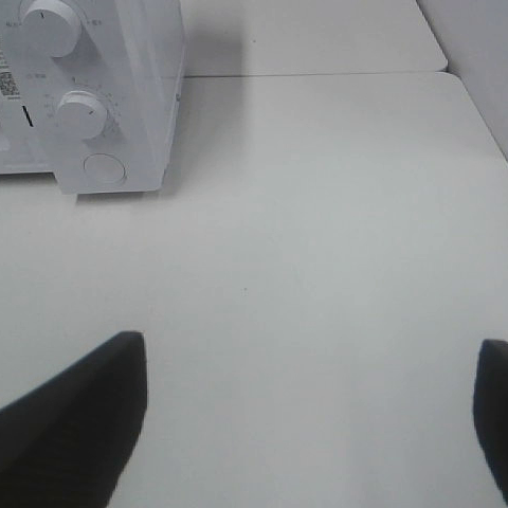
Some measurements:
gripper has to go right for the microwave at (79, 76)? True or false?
False
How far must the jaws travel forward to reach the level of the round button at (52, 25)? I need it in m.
0.307 m
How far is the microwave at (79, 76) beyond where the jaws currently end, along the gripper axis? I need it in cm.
34.0 cm
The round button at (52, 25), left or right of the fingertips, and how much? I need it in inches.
Left 7.1 in
